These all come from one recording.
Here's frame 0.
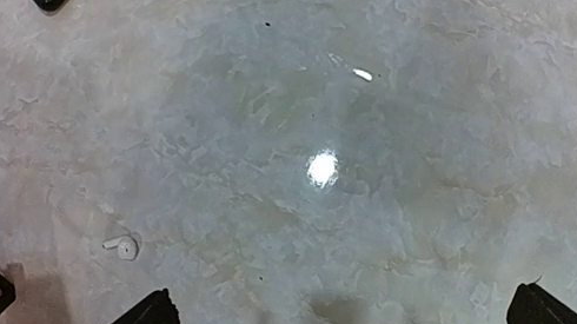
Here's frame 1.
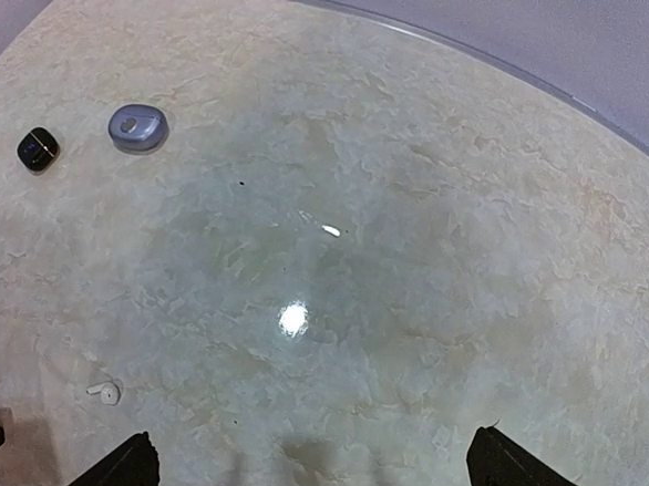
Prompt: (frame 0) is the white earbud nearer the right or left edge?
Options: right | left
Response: left

